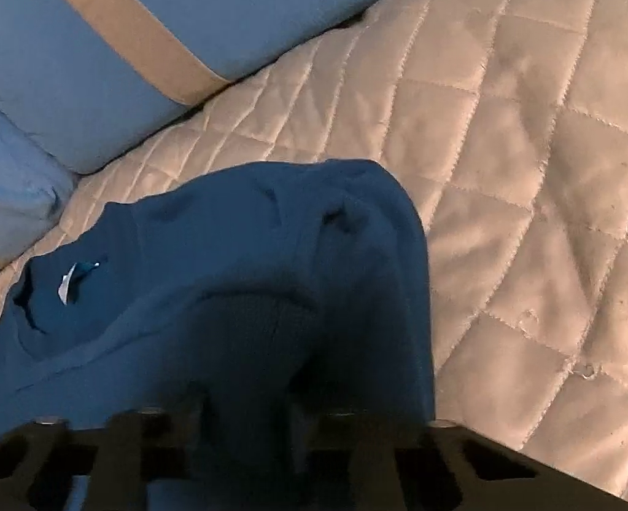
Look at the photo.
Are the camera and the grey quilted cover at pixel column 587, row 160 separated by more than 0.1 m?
Yep

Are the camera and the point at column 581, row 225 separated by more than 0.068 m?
Yep

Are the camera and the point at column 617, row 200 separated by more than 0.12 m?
Yep

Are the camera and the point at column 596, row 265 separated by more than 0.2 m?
Nope

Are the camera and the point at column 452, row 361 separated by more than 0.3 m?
Nope

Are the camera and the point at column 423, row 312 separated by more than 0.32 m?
Nope

